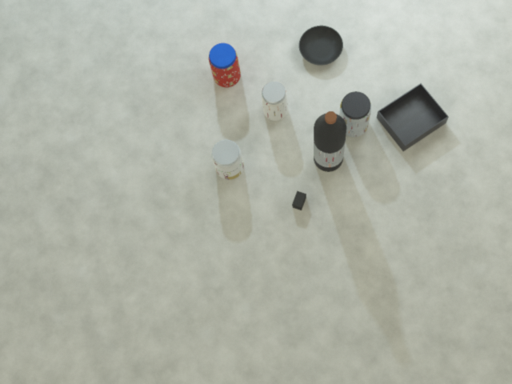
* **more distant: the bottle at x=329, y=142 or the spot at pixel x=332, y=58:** The spot at pixel x=332, y=58
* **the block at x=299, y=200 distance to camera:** 2.26m
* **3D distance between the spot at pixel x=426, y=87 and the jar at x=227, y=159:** 0.65m
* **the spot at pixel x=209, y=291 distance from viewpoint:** 2.23m
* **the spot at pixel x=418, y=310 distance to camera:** 2.18m
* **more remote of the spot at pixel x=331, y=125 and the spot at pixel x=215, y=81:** The spot at pixel x=215, y=81
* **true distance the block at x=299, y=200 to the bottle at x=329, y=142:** 0.24m
